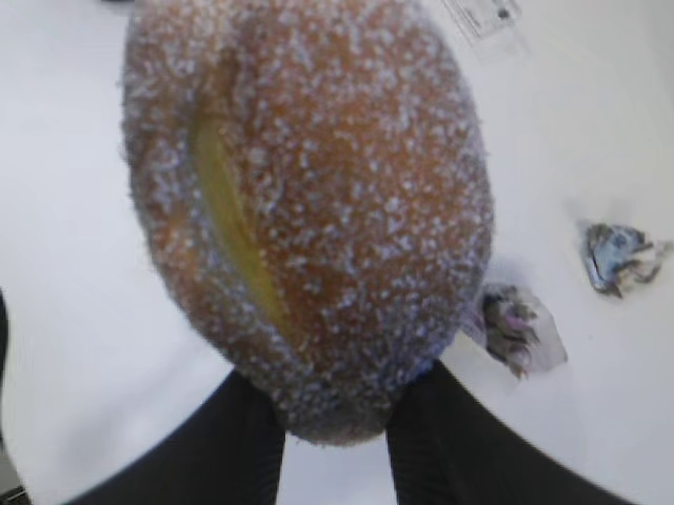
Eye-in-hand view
**Question:** is the camera less than 4 centimeters away from the point at (306, 364)
**Answer:** No.

**Question:** what depth is the point at (595, 337) at
In cm, please. Reply in plain English.
**Answer:** 26.6 centimeters.

**Question:** camera to the point at (228, 427) distance pls
In cm, please. Reply in plain English.
**Answer:** It's about 7.7 centimeters away.

**Question:** What is the distance between the camera and the point at (53, 209)? In cm, please. Reply in plain English.
**Answer:** Roughly 23.5 centimeters from the viewpoint.

**Question:** How much distance separates the camera from the point at (256, 93)? In cm, please. Reply in plain English.
**Answer:** About 7.1 centimeters.

**Question:** Say the depth of the point at (172, 209). In cm, please. Reply in plain English.
**Answer:** 7.5 centimeters, roughly.

